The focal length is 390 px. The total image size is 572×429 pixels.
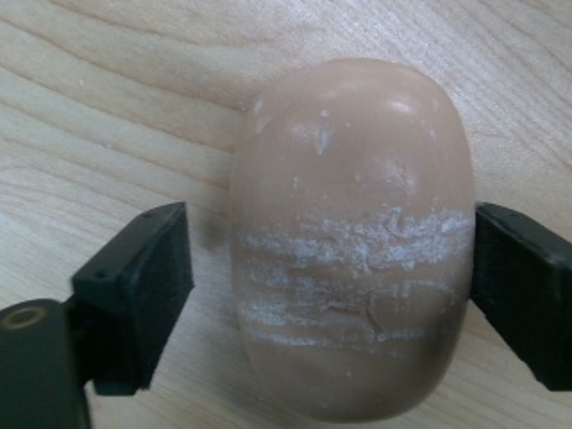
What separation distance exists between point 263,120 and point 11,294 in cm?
10.0

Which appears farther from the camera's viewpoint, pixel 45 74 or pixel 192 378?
pixel 192 378

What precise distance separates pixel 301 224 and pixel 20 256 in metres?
0.093

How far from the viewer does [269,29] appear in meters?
0.096

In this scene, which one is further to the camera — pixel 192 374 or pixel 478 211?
pixel 192 374

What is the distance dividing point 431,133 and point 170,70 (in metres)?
0.067

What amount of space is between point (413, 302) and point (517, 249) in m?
0.022

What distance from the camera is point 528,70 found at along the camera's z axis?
95 millimetres

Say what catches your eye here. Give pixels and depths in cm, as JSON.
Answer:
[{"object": "tan oval soap bar", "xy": [353, 242], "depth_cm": 7.0}]

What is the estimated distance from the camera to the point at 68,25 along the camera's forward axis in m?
0.099

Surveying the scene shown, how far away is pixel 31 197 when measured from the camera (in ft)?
0.366

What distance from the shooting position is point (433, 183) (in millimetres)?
71

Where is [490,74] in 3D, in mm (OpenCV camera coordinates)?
(52, -36, 96)

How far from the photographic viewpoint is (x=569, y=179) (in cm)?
10.2

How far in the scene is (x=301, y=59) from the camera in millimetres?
97

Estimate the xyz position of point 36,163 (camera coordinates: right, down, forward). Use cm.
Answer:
(-6.8, -1.4, 10.9)

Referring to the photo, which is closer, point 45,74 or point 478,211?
point 478,211

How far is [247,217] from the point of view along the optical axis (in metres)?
0.074
